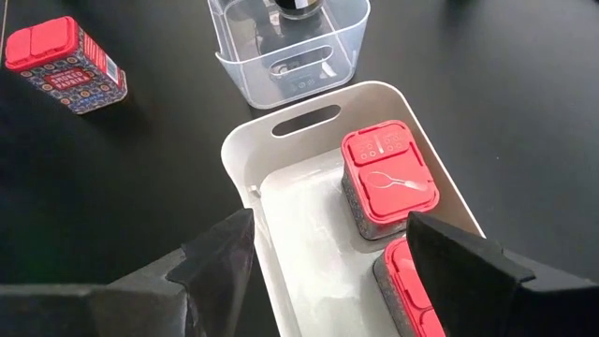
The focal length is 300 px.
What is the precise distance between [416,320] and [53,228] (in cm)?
33.6

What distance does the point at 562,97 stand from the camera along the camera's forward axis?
289 mm

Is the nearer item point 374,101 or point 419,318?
point 419,318

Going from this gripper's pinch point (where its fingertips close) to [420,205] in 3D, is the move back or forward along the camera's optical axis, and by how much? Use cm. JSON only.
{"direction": "forward", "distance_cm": 7.4}

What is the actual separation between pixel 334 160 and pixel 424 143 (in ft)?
0.331

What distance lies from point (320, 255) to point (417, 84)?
0.201 meters

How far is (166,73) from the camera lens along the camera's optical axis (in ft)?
1.179

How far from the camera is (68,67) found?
28.9 centimetres

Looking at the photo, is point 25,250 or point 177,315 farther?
point 25,250

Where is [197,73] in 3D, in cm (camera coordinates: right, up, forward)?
(-12.4, 11.6, 35.4)

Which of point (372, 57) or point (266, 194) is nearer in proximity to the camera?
point (266, 194)

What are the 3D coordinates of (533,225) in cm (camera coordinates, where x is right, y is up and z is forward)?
(18.9, -4.4, 24.7)

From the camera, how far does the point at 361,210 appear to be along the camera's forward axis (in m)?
0.204

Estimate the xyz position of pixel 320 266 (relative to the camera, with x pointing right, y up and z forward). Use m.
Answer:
(0.014, -0.078, 0.251)

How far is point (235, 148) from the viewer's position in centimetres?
22.6

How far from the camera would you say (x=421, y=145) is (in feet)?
0.668

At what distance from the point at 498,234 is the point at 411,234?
0.194 m

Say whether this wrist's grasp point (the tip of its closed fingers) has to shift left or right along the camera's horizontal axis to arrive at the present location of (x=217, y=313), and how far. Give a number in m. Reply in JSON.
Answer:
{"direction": "left", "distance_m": 0.031}

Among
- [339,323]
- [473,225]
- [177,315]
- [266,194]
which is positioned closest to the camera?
[177,315]

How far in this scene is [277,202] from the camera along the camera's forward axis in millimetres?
278

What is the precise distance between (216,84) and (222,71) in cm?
1.9

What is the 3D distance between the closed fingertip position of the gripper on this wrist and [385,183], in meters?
0.092

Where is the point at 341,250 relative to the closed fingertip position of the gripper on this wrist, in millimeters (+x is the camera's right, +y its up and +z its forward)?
(21, -47, 145)

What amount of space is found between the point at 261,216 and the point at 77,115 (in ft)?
0.876

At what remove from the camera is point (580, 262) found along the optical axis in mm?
231

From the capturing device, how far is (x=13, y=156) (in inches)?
13.27

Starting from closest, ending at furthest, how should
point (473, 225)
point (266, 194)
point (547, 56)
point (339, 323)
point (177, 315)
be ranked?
1. point (177, 315)
2. point (473, 225)
3. point (339, 323)
4. point (266, 194)
5. point (547, 56)
